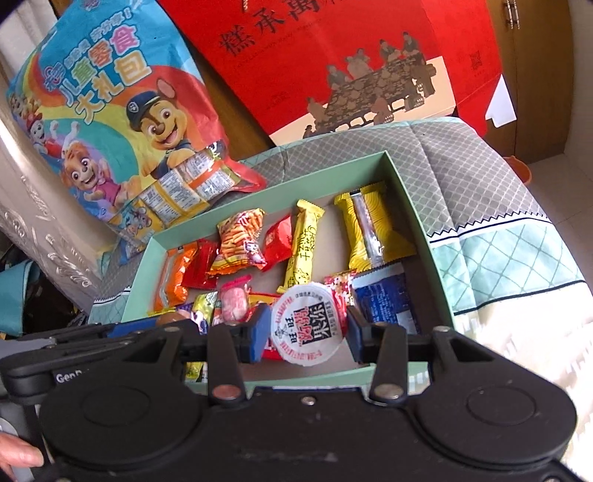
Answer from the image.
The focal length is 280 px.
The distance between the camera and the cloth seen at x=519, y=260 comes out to 0.217 metres.
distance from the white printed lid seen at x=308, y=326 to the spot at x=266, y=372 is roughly 0.147 metres
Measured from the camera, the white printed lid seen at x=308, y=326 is 0.136 metres away.
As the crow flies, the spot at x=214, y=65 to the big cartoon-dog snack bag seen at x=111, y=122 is 0.208 metres.
